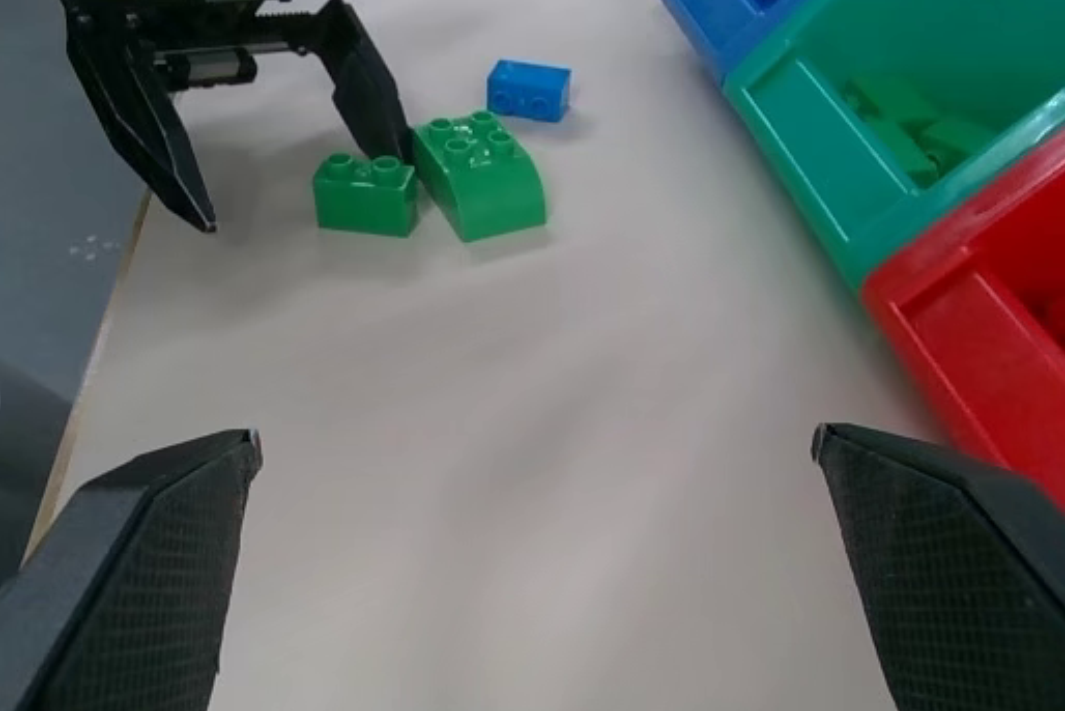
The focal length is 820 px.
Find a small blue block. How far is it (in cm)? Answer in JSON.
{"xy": [521, 88], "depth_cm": 32.4}
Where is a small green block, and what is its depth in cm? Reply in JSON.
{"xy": [363, 195], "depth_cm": 26.6}
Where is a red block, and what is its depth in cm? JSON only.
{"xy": [1026, 314], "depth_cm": 18.4}
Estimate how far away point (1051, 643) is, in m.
0.062
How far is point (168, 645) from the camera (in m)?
0.074
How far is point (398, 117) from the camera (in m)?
0.294
